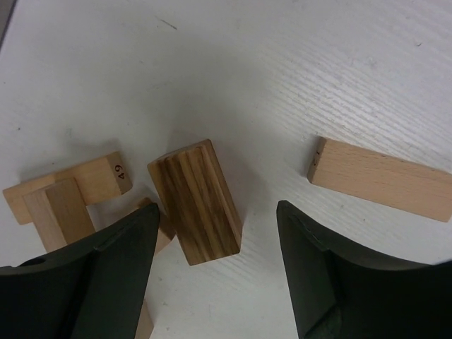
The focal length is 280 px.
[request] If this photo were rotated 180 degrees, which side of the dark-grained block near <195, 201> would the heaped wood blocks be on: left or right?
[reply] right
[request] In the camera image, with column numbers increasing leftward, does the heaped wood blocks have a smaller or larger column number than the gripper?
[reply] larger
